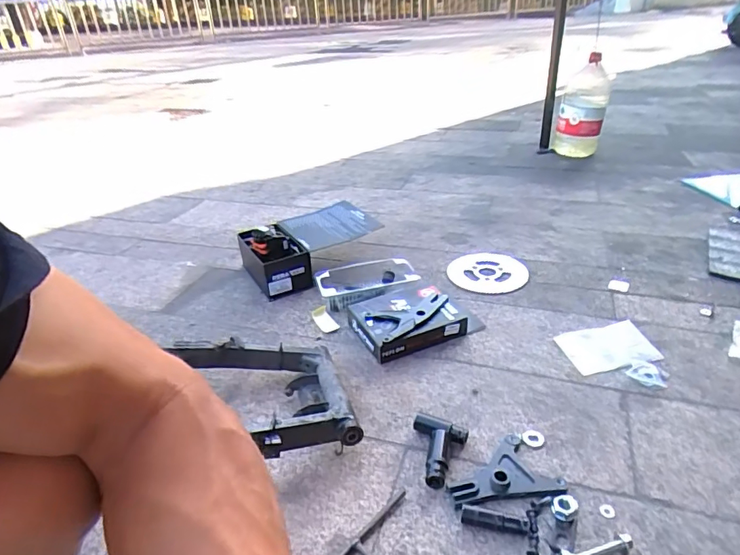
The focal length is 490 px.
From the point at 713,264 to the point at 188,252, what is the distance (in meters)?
1.180

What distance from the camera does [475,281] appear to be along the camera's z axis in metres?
1.055

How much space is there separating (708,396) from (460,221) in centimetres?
69.6

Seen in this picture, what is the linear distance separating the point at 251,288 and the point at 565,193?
93.3 cm

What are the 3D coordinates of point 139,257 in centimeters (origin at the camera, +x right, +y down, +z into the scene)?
(-57.7, -5.0, 123.8)

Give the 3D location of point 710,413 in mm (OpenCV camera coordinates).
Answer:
(491, 196, 712)

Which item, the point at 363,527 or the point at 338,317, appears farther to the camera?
the point at 338,317

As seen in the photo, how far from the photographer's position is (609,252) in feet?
3.647

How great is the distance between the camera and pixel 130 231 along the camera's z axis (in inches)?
51.90

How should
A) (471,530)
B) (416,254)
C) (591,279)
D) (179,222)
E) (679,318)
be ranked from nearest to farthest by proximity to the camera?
1. (471,530)
2. (679,318)
3. (591,279)
4. (416,254)
5. (179,222)

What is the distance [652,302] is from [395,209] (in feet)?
2.280

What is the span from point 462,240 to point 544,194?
1.256 ft

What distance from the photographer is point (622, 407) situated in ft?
2.399

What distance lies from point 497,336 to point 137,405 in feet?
2.385

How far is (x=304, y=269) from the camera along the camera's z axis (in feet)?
3.402

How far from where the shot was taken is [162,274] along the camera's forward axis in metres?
1.146

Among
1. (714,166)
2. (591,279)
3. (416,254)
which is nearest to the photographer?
(591,279)

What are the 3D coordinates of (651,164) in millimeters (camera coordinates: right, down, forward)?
(904, -364, 1591)

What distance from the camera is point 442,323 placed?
0.870 m

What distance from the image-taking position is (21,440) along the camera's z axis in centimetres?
21.4

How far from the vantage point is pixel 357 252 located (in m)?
1.197

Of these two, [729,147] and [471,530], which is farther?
[729,147]
